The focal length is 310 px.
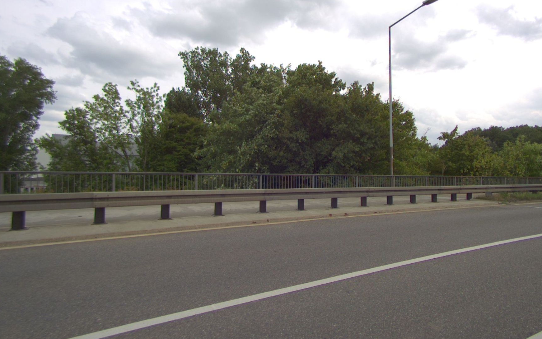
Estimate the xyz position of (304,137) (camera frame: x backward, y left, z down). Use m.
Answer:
(-18.15, -2.00, -1.84)

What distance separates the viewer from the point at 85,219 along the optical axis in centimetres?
683

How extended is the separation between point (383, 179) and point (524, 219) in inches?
283

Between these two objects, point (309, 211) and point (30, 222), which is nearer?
point (30, 222)

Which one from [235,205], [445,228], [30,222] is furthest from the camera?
[235,205]

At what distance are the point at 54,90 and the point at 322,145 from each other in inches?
3437

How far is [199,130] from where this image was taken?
127 ft

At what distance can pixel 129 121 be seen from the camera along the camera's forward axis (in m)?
34.5

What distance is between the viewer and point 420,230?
6.87 m

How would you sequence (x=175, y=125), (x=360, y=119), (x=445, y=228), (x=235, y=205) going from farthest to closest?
(x=175, y=125) > (x=360, y=119) > (x=235, y=205) > (x=445, y=228)

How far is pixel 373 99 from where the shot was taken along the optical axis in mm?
17752

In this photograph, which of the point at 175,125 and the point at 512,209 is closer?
the point at 512,209

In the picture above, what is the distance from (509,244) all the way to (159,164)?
35.8 m

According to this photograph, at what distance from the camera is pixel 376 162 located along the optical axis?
18.1 metres

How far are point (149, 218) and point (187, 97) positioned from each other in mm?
37856

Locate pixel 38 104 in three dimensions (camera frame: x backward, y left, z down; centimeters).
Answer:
(-7597, 5679, -1536)

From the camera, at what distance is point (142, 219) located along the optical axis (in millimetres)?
6926

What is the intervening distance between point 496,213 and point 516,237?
396 centimetres

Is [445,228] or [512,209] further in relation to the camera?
[512,209]

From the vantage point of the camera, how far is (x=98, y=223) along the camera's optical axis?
6.48 metres

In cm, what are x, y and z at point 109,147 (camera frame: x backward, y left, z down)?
(-3383, 1756, -232)

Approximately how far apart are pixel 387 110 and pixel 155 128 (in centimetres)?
2584

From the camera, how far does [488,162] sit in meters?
21.0
